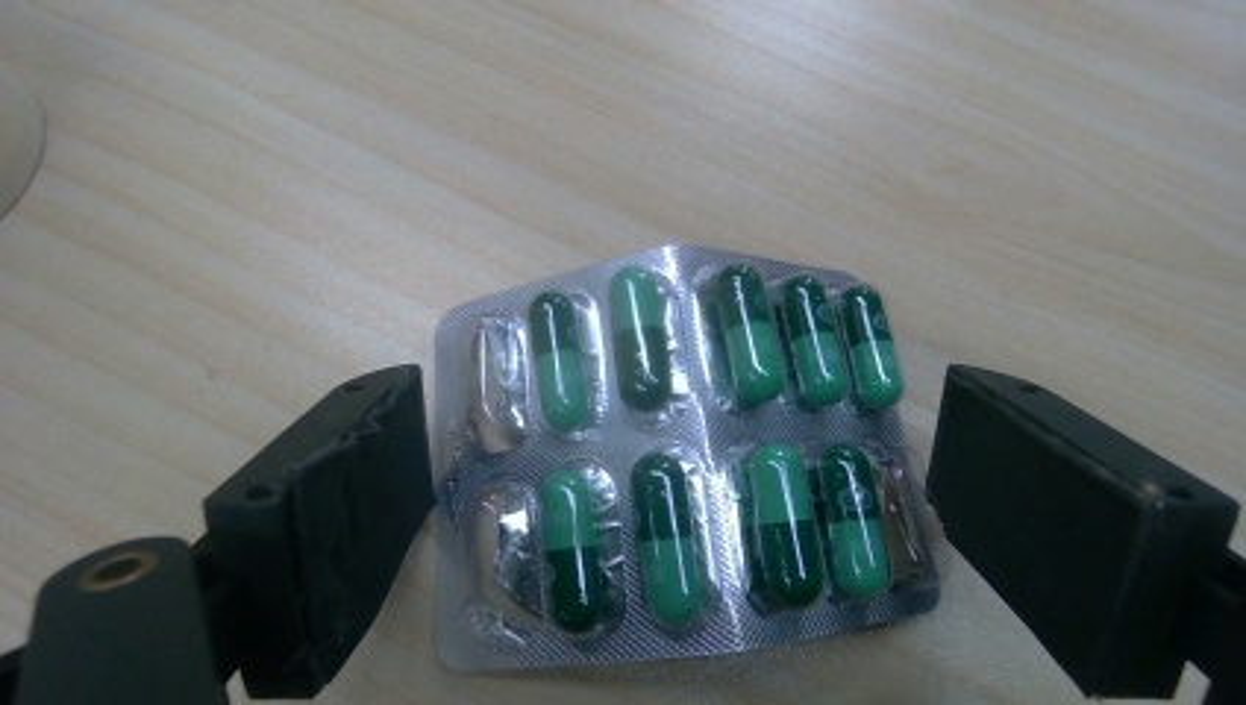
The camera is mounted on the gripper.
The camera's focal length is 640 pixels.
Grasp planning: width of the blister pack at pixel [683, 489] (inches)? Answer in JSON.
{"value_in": 2.8}
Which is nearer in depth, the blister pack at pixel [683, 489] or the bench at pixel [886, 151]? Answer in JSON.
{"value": "blister pack"}
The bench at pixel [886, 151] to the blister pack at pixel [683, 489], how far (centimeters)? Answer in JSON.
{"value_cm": 8.7}
